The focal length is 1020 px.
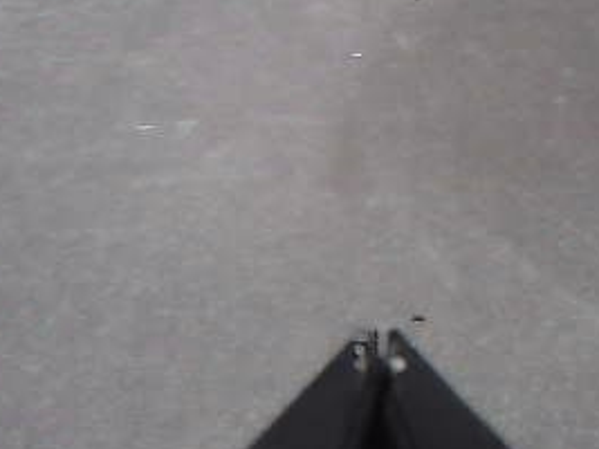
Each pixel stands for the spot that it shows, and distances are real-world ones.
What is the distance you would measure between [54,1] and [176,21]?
79 mm

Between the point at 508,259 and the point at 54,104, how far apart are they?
22.1 centimetres

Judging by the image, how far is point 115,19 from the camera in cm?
52.1

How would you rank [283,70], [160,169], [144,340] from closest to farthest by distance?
[144,340]
[160,169]
[283,70]

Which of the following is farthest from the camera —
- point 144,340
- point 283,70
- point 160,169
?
point 283,70

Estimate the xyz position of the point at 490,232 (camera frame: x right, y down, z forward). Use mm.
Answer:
(65, 3, 345)

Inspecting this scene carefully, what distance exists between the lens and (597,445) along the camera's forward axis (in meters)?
0.27

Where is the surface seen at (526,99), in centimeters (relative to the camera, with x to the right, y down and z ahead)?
(9.4, -5.2, 41.4)

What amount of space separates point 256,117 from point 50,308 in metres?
0.13

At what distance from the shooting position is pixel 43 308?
1.109 feet

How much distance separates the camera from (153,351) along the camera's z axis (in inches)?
12.46

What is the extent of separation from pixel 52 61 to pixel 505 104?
217 millimetres

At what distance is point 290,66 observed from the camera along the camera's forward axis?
46.0cm

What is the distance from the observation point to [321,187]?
1.238 feet

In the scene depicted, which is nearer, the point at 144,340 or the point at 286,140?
the point at 144,340

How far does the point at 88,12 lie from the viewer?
53.3 cm

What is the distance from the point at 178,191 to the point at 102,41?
14.6 cm

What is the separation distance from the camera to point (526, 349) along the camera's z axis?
0.30 m

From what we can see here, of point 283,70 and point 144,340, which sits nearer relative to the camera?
point 144,340

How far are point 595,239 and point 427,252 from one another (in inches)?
2.23

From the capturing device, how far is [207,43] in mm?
489

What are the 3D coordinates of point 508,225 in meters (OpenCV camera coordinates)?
(0.072, 0.001, 0.347)
